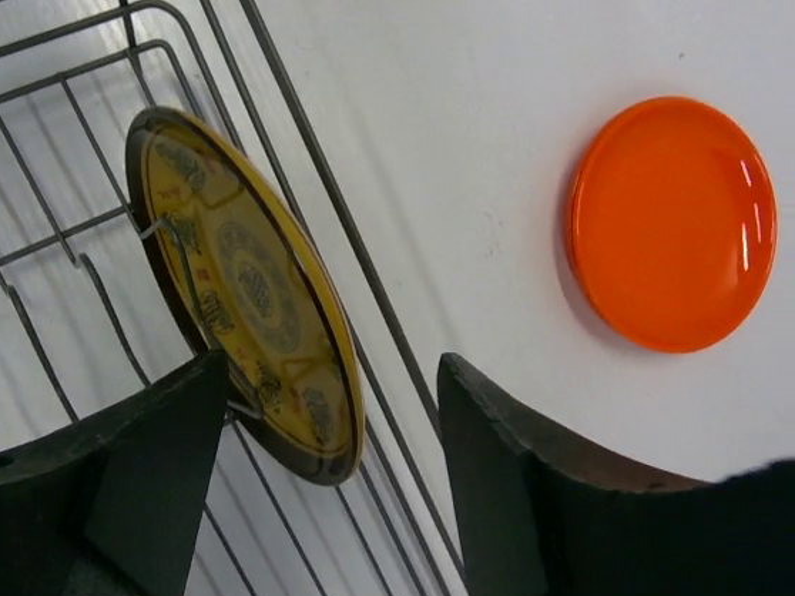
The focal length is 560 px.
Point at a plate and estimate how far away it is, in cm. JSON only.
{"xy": [673, 207], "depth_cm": 34.2}
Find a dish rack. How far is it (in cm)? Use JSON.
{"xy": [27, 318], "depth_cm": 25.3}
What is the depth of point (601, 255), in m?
0.330
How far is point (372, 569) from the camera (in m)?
0.310
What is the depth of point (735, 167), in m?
0.348
